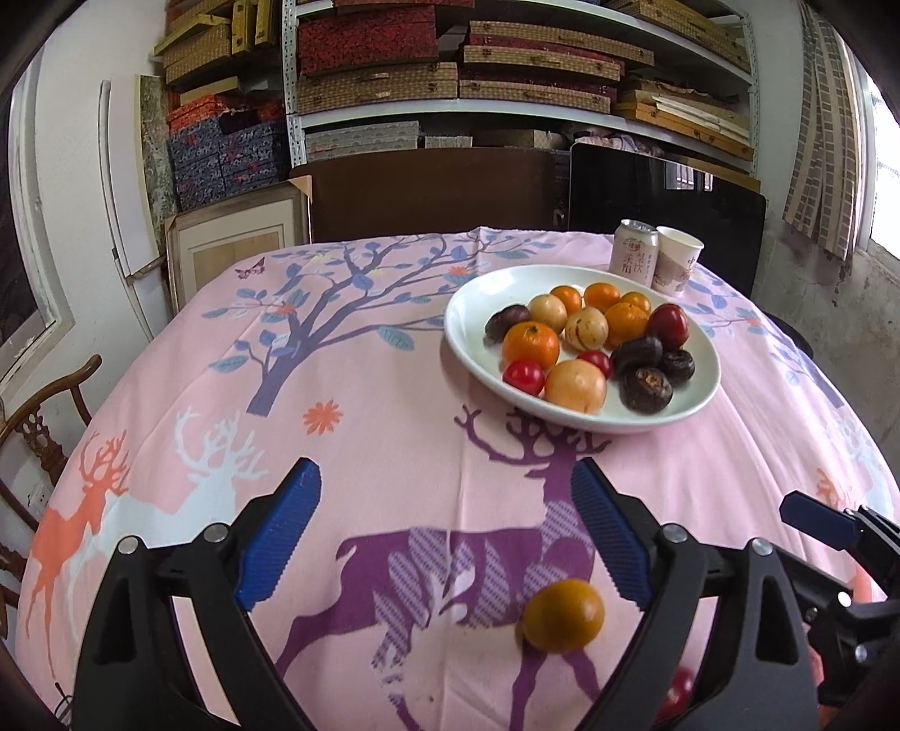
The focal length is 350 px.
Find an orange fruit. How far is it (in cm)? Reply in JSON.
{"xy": [529, 341], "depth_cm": 24.7}
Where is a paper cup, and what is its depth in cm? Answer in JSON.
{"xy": [679, 249], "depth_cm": 35.6}
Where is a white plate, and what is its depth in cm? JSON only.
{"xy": [479, 298], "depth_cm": 34.4}
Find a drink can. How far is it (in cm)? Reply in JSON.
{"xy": [635, 247], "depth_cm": 37.2}
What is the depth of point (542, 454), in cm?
21.6
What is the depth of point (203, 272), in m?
1.029
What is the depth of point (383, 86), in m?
0.811
